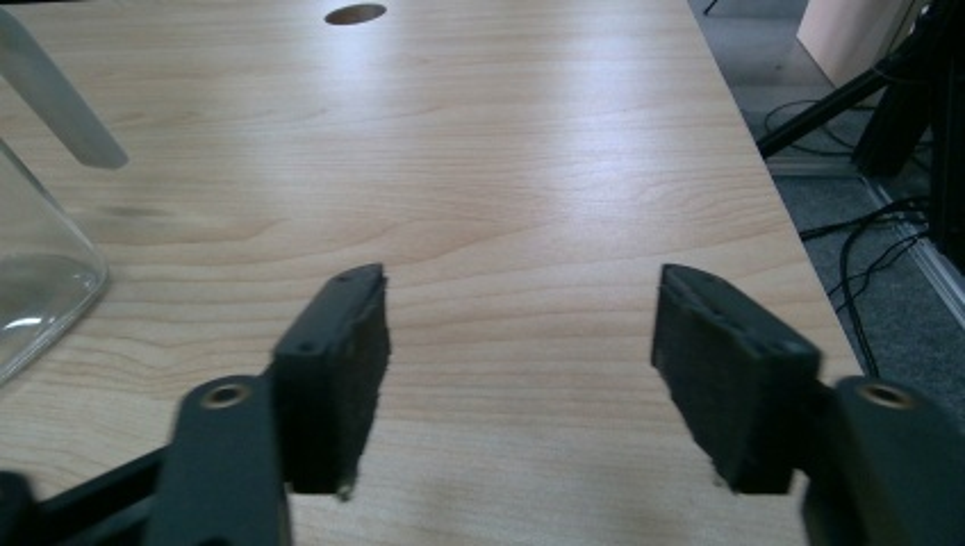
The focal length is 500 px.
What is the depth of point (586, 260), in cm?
17.8
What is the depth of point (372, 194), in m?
0.218
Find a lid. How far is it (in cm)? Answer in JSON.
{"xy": [51, 96], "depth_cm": 18.1}
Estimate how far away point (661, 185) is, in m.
0.206
